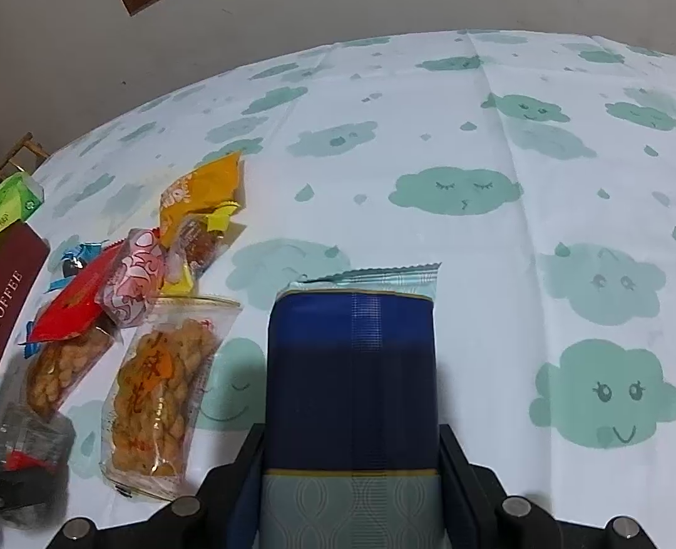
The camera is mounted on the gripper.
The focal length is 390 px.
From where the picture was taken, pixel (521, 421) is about 11.6cm away.
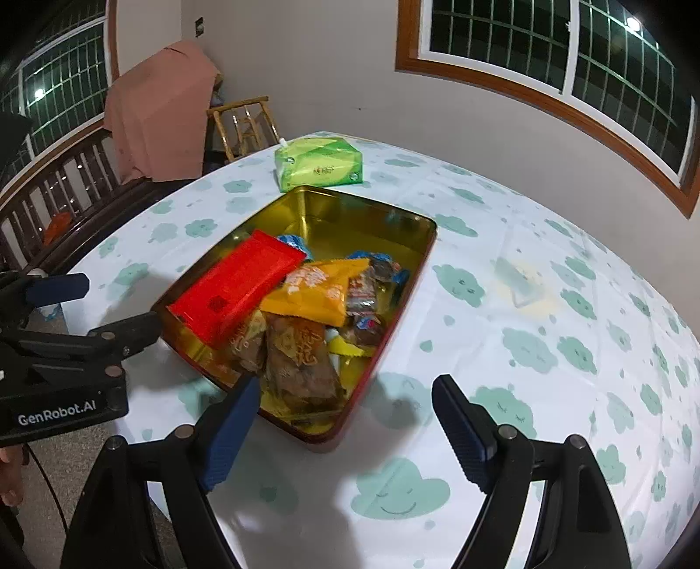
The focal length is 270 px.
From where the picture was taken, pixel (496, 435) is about 6.8cm away.
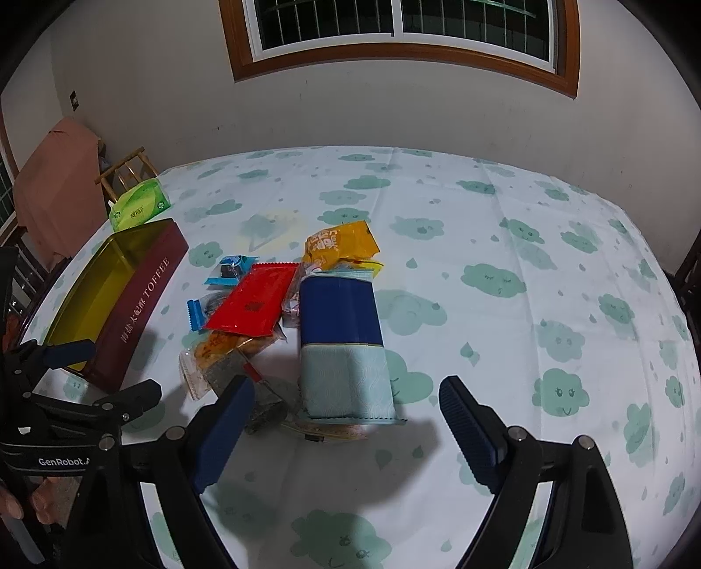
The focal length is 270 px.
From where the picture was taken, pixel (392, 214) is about 32.6cm away.
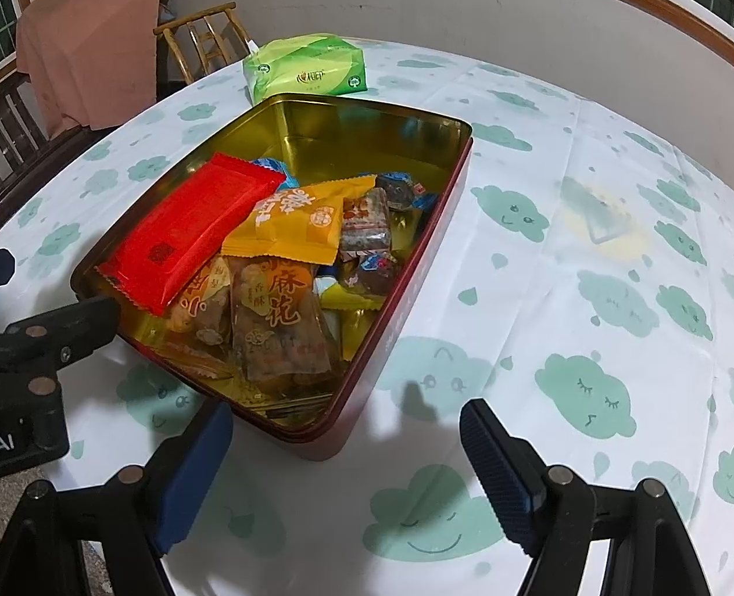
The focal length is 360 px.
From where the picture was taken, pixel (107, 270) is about 16.1cm away.
